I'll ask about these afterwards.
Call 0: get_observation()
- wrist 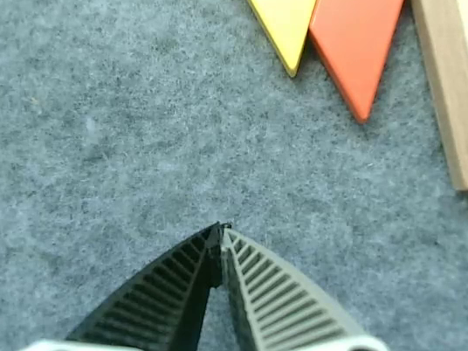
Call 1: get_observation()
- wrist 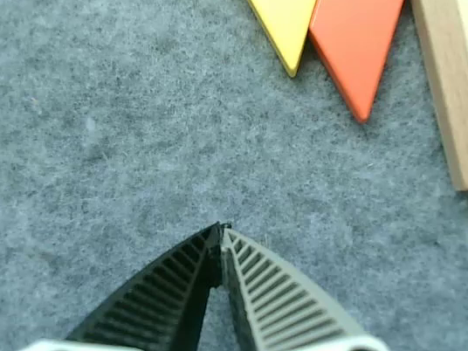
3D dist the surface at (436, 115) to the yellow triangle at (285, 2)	0.060 meters
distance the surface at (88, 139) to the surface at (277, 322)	0.094 meters
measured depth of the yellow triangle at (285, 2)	0.126 meters
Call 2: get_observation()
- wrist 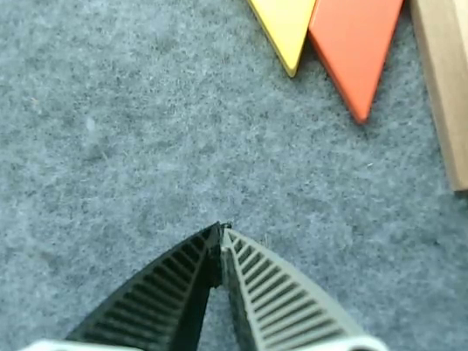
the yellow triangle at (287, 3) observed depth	0.126 meters
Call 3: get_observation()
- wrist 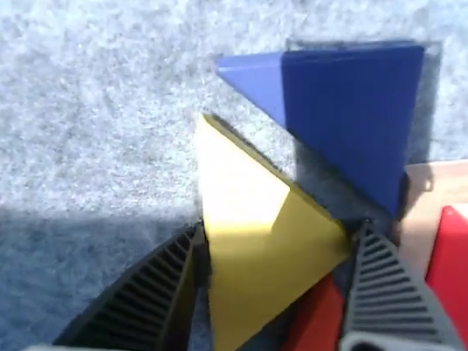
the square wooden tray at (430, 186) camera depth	0.109 meters
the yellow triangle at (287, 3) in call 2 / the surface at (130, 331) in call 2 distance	0.105 meters
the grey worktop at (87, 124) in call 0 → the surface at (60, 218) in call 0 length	0.034 meters
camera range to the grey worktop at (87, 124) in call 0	0.142 meters
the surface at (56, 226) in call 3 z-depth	0.121 meters
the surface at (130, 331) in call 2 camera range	0.085 meters
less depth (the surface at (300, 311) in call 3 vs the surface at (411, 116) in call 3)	the surface at (411, 116) in call 3
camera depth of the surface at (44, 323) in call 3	0.144 meters
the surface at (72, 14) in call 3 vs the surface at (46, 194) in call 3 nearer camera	the surface at (72, 14) in call 3
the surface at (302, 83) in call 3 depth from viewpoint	0.089 meters
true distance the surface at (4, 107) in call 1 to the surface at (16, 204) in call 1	0.036 meters
